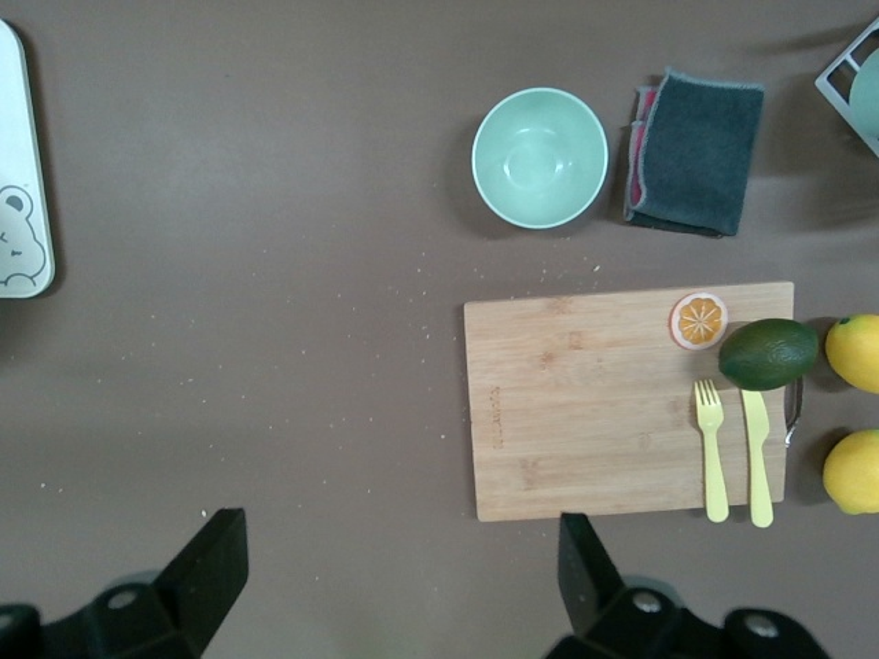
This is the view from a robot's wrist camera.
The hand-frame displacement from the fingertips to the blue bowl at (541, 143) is 10.7 cm to the right, 19.7 cm up and 36.0 cm forward.
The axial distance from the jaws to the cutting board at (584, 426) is 37.9 cm.
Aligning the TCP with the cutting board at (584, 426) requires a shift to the right.
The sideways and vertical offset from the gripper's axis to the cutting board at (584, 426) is 16.1 cm to the right and 8.3 cm down.
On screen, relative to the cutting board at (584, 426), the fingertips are lower.
